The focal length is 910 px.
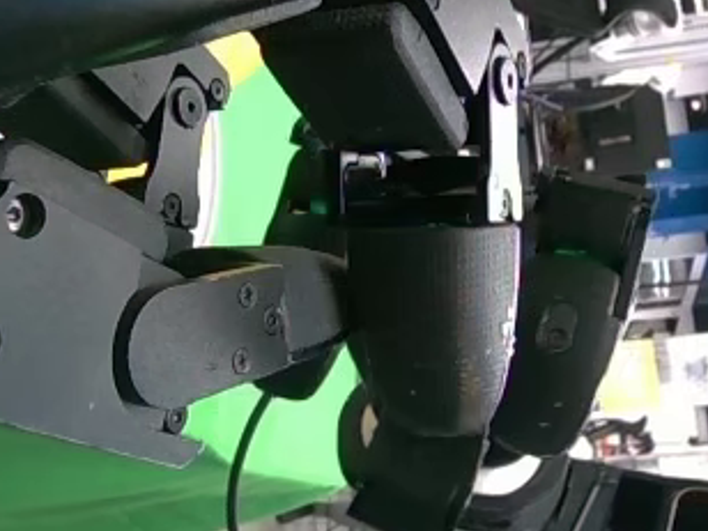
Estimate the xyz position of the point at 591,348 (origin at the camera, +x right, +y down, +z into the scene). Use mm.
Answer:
(63, 22, 239)

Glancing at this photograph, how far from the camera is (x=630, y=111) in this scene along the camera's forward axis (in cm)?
317.8

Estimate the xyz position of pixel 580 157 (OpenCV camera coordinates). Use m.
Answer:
(0.873, -0.418, 3.422)

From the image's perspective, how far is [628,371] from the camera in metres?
1.575

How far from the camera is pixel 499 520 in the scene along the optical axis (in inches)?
12.96

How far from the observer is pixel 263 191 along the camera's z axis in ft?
2.028

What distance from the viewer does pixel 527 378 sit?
24.6 centimetres

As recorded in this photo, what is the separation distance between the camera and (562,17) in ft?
7.052

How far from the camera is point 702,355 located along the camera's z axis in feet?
5.088

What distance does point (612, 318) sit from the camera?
9.48 inches

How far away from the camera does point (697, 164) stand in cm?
606.2

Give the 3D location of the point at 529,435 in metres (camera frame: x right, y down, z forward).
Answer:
(0.048, 0.046, 0.245)
